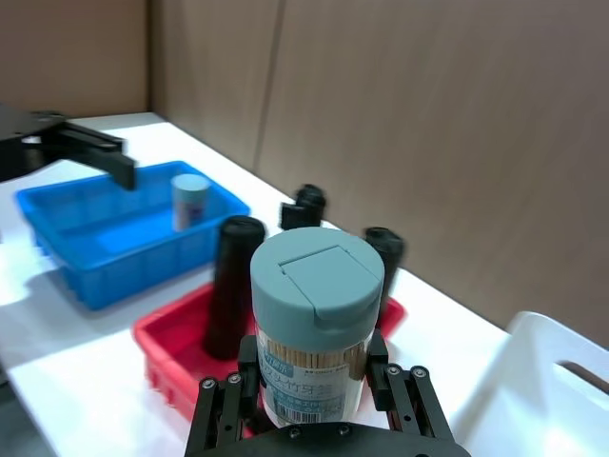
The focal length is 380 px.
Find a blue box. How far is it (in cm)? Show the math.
Position in the image: (110, 238)
Edge pixels: (49, 254), (216, 182)
Span in the image = sqrt((216 - 49)**2 + (254 - 182)**2) = 182 px
Real span ~ 23.7 cm
Distance = focal length * real span / span in the image = 380 * 23.7 / 182 = 49.5 cm
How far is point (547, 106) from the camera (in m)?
0.428
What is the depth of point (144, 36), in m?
0.831
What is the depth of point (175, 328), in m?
0.367
